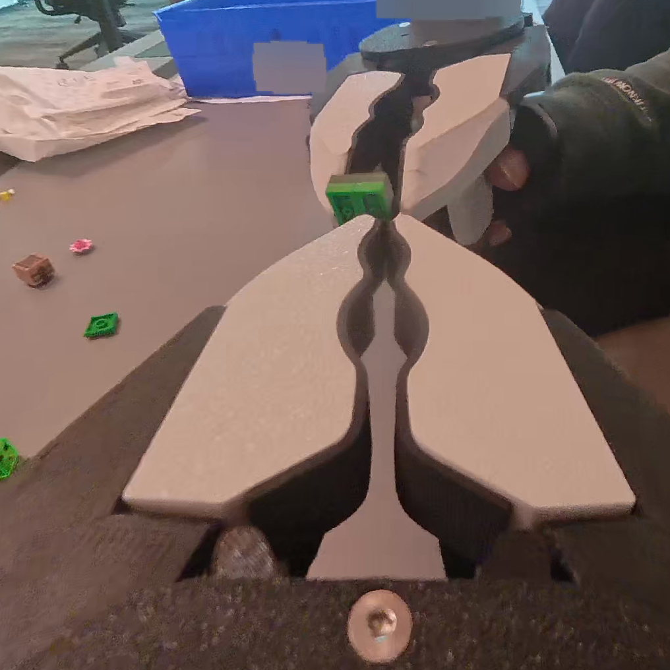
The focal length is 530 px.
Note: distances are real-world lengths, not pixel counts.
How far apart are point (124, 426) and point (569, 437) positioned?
6.0cm

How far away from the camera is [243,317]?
9.4cm

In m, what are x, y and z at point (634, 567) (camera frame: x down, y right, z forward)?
(0.025, 0.033, 0.059)

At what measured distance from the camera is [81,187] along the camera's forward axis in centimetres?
49.2

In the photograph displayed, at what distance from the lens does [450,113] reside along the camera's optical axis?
0.510ft

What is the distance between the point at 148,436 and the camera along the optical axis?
7.6 cm

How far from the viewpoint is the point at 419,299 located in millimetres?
96

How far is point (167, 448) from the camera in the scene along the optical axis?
0.075 meters

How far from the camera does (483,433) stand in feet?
0.241

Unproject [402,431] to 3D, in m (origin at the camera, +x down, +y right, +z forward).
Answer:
(0.012, 0.010, 0.075)

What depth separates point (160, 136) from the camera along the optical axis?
561mm

